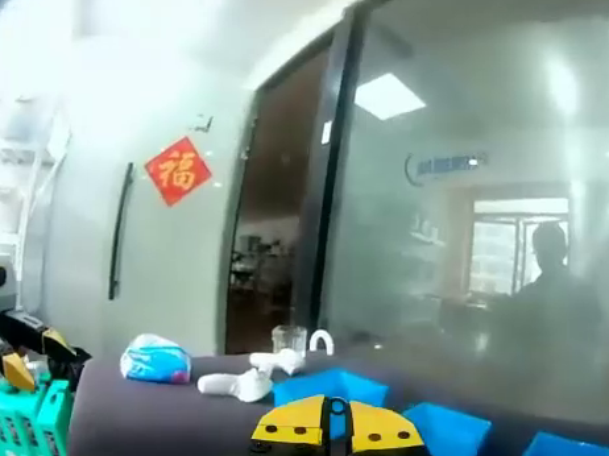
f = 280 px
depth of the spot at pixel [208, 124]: 1700 millimetres
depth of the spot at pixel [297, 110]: 1409 millimetres
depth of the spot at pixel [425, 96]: 689 millimetres
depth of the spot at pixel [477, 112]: 542 millimetres
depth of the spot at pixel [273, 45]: 1836 millimetres
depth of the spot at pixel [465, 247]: 534 millimetres
